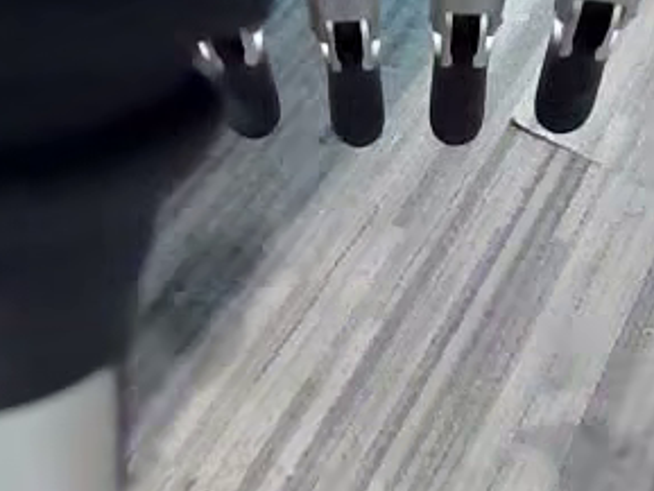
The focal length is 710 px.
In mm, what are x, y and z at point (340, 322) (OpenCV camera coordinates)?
(14, 73, 676)

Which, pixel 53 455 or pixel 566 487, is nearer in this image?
pixel 53 455

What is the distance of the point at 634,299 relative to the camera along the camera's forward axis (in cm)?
65.5

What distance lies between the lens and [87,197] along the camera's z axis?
73mm

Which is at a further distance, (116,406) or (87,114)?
(116,406)

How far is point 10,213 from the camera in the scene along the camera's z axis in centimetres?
7.0

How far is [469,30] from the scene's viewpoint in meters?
0.165

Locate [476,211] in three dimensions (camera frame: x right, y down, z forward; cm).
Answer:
(15.5, -3.6, 72.4)

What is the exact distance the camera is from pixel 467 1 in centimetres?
15.9

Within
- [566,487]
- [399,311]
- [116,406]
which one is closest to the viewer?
[116,406]

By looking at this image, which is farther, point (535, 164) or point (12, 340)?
point (535, 164)

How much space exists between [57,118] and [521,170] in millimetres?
719

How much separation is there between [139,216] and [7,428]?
0.026 m

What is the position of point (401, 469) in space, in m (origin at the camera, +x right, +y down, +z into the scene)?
(0.065, 0.194, 0.602)

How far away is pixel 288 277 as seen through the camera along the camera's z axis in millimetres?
707

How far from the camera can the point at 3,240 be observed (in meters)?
0.071

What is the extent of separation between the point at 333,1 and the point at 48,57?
0.117m

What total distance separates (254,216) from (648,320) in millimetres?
408

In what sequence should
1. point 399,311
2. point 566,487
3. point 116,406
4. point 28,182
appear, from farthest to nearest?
1. point 399,311
2. point 566,487
3. point 116,406
4. point 28,182

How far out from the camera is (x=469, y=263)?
0.695 metres

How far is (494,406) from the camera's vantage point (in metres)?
0.620

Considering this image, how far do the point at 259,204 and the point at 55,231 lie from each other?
0.685 m

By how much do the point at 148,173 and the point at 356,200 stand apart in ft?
2.214
